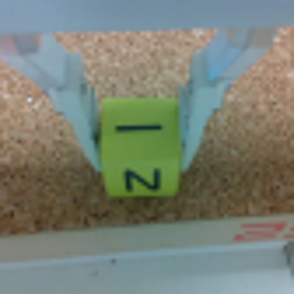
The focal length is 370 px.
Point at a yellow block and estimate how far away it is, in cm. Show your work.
Pixel: (141, 145)
Endpoints: (141, 99), (141, 194)
Size in pixels = 194 - 99 = 95 px
Actual size ≈ 4.3 cm
Distance = focal length * actual size / size in pixels = 370 * 4.3 / 95 = 16.7 cm
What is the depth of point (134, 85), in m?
0.218
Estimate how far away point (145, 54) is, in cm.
23.2
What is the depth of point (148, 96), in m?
0.214
